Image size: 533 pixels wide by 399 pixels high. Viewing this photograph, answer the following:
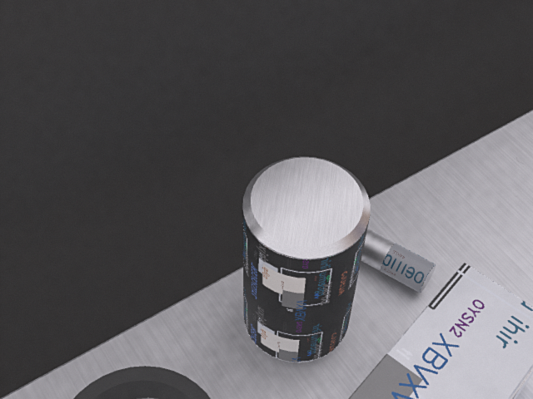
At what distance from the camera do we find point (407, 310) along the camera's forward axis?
0.525 metres

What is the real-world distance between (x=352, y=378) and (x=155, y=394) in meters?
0.118

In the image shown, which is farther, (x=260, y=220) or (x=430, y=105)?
(x=430, y=105)

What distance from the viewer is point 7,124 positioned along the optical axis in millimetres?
511

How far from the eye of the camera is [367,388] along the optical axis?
1.362 ft

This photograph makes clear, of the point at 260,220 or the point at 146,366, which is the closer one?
the point at 260,220

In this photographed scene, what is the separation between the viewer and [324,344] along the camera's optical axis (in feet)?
1.597

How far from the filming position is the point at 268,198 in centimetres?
42.4

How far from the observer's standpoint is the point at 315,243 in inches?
16.05

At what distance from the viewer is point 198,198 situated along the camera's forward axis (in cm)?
68.7

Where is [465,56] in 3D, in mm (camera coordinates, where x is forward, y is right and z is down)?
(779, 188, -135)

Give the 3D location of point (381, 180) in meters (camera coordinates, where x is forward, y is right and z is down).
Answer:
(0.857, 0.120, -0.019)

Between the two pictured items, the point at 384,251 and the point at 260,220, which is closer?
the point at 260,220

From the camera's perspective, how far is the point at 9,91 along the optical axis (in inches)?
19.47

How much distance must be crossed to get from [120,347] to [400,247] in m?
0.188

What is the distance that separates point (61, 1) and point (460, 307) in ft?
0.922

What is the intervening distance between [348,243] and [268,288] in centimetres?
5.5
